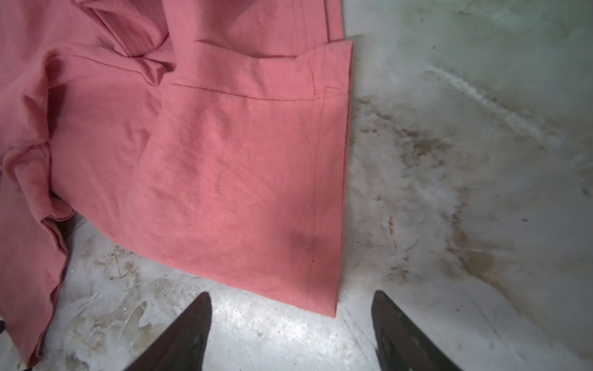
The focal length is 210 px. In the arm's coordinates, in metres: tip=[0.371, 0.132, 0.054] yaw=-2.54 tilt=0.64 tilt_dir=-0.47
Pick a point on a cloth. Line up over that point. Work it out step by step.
Cloth: at (174, 122)
Going straight down, the gripper lands at: (309, 275)
Error right in the picture ≈ -0.086 m
Error up in the picture ≈ 0.092 m
Picture right, in the arm's axes = (cos(yaw), sin(yaw)) = (cos(-2.54), sin(-2.54)) = (-0.824, -0.566)
Picture up, in the arm's axes = (-sin(yaw), cos(yaw)) = (0.566, -0.824)
Move = error right × picture right + error up × picture up = -0.086 × (-0.824, -0.566) + 0.092 × (0.566, -0.824) = (0.123, -0.027) m
New position = tip + move = (0.371, 0.132) + (0.123, -0.027) = (0.494, 0.105) m
Length of the move = √(0.123² + (-0.027)²) = 0.126 m
Already lined up (within 0.02 m)? 0.126 ≥ 0.02, so no
